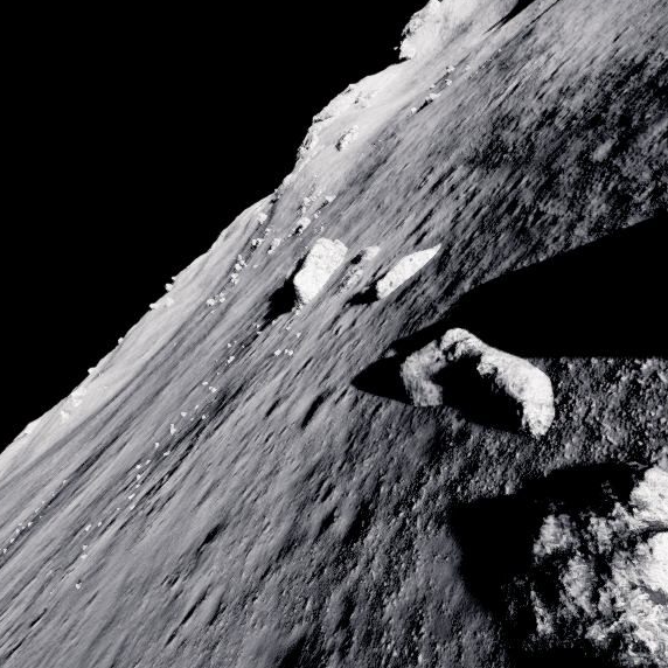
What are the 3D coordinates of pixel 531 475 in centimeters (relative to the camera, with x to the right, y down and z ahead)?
(281, 200, 532)

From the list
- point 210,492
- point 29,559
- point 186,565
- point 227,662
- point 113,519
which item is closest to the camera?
point 227,662

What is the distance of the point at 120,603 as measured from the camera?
12.1 meters

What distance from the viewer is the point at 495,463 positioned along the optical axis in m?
5.92

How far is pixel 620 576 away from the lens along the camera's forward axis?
12.1 feet

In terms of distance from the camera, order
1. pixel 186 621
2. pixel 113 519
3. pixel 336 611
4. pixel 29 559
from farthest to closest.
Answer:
pixel 29 559 > pixel 113 519 > pixel 186 621 > pixel 336 611

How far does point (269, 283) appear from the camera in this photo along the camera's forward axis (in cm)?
4419

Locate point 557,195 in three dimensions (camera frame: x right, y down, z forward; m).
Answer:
(6.62, -4.10, 10.82)

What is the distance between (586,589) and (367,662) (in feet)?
10.5

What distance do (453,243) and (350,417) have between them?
797 centimetres

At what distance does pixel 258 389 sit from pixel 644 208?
50.1ft

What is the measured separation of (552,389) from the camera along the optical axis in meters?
6.09

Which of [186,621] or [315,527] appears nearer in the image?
[315,527]

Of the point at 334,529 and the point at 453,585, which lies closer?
the point at 453,585

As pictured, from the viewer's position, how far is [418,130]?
4757 cm

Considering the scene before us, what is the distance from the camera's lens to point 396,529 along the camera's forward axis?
650 centimetres

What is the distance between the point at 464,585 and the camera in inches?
197

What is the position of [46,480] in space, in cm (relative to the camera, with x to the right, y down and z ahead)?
(-3510, 1781, 4682)

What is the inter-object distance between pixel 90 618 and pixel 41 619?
201 inches

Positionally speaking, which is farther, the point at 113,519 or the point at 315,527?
the point at 113,519

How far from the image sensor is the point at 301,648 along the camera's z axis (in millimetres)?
6236

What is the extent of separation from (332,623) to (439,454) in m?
3.21

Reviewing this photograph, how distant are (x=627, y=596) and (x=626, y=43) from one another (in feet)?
77.0
